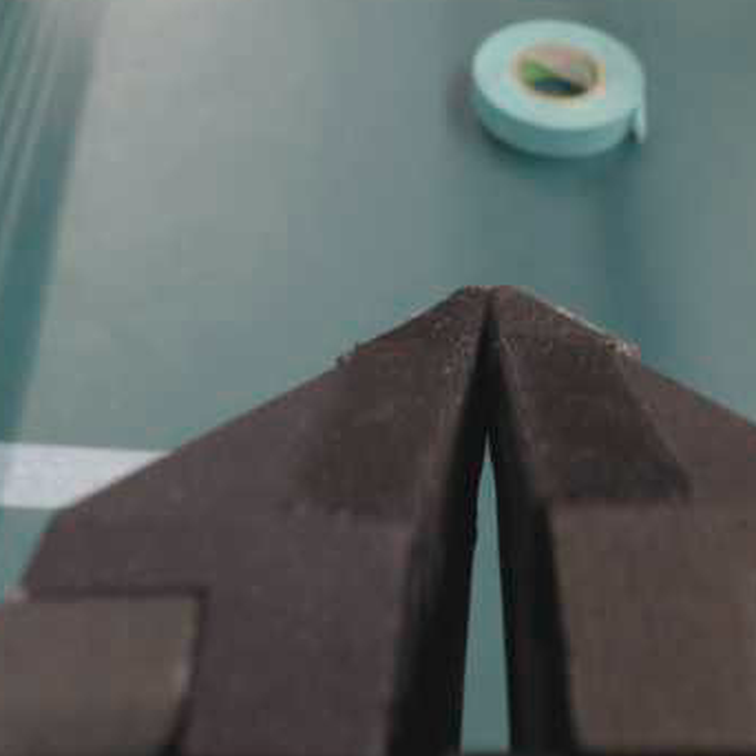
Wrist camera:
Operator: the tape located at (560, 87) broader than 0.11 m
Reply YES or NO.
Robot: NO
